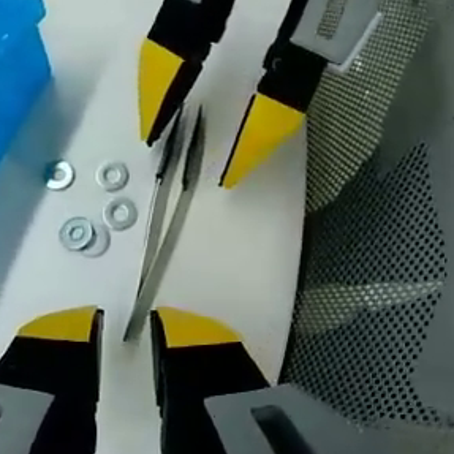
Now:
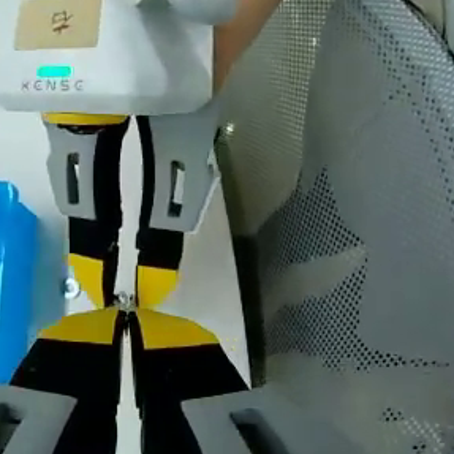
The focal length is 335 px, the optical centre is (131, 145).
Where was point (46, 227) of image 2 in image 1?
[57, 91]
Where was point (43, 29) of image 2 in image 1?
moved
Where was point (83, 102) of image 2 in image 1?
moved
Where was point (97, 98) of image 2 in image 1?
moved
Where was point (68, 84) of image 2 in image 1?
moved
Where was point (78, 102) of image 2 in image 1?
moved
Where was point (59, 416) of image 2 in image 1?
on the gripper
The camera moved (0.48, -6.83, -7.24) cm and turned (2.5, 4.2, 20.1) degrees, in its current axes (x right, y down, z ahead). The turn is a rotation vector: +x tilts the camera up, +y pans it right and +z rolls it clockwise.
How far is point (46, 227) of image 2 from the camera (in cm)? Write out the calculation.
Match in image 1: (57, 91)
Lens distortion: small
With the camera's turn undone = (57, 91) rotated by (-2.5, -4.2, -20.1) degrees = (20, 138)
Shift in y = 138 - 227 = -89 px
Pixels from centre = 138 - 145 = -7 px
Depth = (focal length × move down - pixels from centre × move ahead) / shift = (335 × (-6.83) - (-7) × (-7.24)) / (-89) = (-2288.05 - 50.68) / (-89) = -2338.73 / (-89) = 26.3 cm
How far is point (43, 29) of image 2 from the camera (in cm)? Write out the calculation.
Match in image 1: it moved, so can't triangulate
Estimated depth ≈ 8.1 cm
